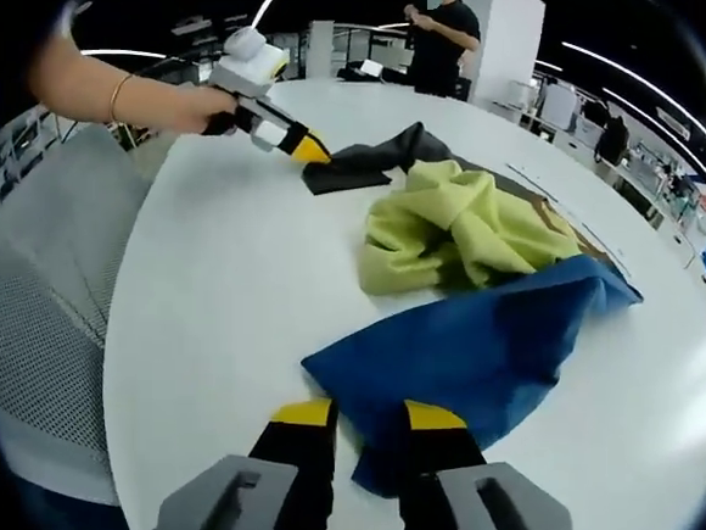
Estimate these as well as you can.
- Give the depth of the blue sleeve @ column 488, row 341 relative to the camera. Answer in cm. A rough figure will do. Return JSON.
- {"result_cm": 12}
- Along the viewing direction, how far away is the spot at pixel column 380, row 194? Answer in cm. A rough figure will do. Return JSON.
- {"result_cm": 25}
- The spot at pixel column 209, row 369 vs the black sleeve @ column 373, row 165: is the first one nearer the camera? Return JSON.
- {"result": true}
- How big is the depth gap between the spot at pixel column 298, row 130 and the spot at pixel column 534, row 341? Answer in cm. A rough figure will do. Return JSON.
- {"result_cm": 14}
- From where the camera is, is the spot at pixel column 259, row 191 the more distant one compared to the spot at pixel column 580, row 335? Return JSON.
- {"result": true}
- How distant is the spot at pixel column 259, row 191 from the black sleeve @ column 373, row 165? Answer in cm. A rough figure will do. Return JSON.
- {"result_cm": 14}
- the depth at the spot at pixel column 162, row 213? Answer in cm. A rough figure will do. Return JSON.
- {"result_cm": 24}
